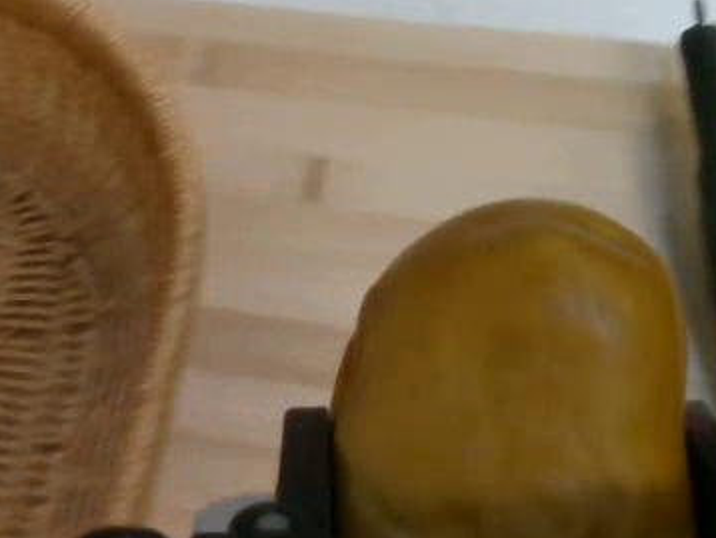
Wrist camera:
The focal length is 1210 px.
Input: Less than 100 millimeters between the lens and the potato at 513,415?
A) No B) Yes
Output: A
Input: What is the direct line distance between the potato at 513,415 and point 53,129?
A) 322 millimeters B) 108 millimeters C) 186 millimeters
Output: A
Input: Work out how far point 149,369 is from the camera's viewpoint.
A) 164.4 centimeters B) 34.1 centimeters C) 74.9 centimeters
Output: B
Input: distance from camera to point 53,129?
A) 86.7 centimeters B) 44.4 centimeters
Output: B
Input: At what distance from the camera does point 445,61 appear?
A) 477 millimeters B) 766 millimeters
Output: A
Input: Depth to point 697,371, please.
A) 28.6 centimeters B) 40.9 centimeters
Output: B
